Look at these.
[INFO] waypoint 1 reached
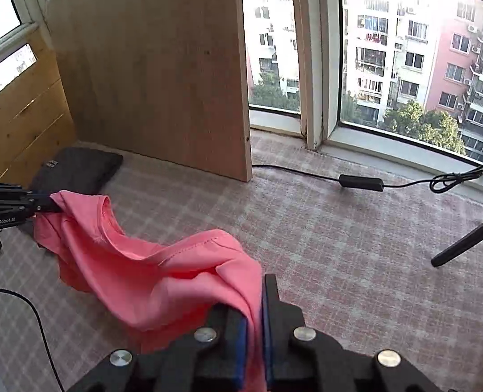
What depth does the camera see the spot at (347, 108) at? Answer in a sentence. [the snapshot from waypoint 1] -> The camera depth at the spot at (347, 108) is 414 millimetres.
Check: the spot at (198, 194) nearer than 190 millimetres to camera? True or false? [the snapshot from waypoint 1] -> False.
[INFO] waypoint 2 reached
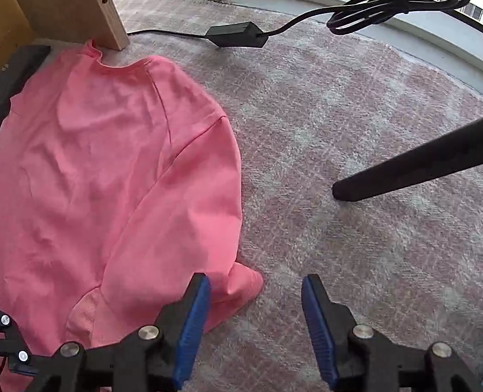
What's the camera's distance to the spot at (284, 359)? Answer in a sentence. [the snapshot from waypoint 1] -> The estimated depth of the spot at (284, 359) from the camera is 71 millimetres.
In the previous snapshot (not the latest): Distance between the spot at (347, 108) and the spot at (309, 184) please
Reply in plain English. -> Straight-line distance, the spot at (347, 108) to the spot at (309, 184): 149 millimetres.
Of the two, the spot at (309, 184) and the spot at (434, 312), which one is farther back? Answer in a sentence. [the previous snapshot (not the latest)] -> From the camera's viewpoint, the farther of the spot at (309, 184) and the spot at (434, 312) is the spot at (309, 184).
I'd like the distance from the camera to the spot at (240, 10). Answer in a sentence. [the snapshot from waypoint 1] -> From where the picture was taken, the spot at (240, 10) is about 272 millimetres away.
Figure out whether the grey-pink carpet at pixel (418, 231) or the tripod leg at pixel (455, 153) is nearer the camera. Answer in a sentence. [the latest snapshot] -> Between the grey-pink carpet at pixel (418, 231) and the tripod leg at pixel (455, 153), the nearer to the camera turns out to be the tripod leg.
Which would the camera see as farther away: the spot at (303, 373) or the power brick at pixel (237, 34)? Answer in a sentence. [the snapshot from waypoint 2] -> Of the spot at (303, 373) and the power brick at pixel (237, 34), the one sitting further away is the power brick at pixel (237, 34).
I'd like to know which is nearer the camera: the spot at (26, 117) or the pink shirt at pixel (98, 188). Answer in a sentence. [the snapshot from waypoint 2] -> Of the spot at (26, 117) and the pink shirt at pixel (98, 188), the shallower in depth is the pink shirt at pixel (98, 188).
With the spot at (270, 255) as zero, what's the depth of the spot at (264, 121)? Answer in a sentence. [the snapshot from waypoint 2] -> Taking the spot at (270, 255) as the reference, the spot at (264, 121) is farther away by 31 millimetres.
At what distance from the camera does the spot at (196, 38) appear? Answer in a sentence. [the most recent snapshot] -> From the lens, the spot at (196, 38) is about 242 millimetres away.
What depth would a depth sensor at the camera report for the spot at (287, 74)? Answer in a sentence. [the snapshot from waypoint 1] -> The distance between the lens and the spot at (287, 74) is 428 millimetres.
